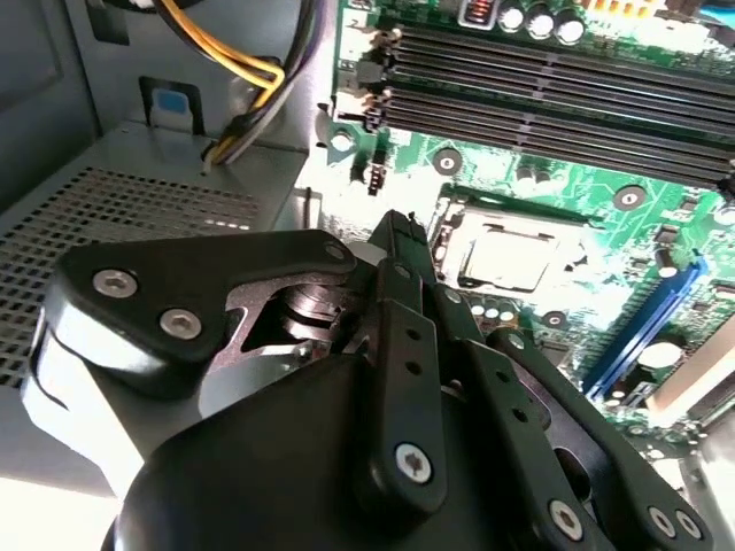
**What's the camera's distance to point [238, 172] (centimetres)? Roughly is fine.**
roughly 17 cm

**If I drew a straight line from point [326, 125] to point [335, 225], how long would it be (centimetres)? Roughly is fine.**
roughly 4 cm

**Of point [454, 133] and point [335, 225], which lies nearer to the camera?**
point [454, 133]

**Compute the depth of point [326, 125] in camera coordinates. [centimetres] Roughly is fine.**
roughly 18 cm

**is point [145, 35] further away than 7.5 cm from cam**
yep

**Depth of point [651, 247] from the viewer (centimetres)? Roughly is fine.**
roughly 19 cm

